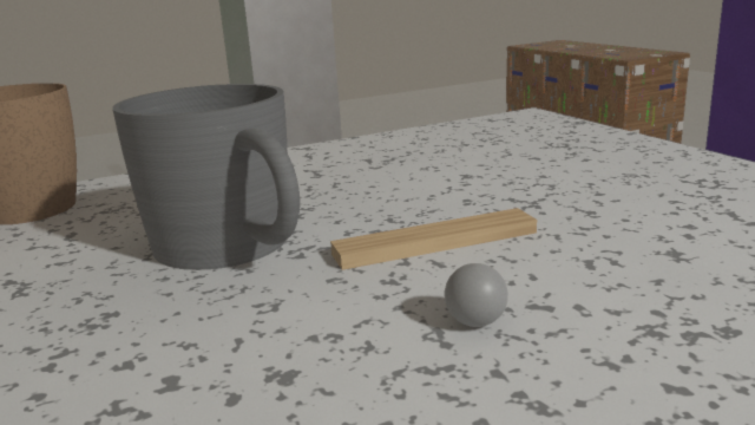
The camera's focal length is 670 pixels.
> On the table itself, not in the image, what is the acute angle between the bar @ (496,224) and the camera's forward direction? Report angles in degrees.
73
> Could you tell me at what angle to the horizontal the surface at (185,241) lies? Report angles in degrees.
83
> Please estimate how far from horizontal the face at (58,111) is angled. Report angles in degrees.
88
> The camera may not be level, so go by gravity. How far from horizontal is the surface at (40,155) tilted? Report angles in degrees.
84
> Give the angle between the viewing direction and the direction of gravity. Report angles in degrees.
70
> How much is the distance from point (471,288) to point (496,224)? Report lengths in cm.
10
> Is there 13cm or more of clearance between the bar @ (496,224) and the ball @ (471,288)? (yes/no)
No
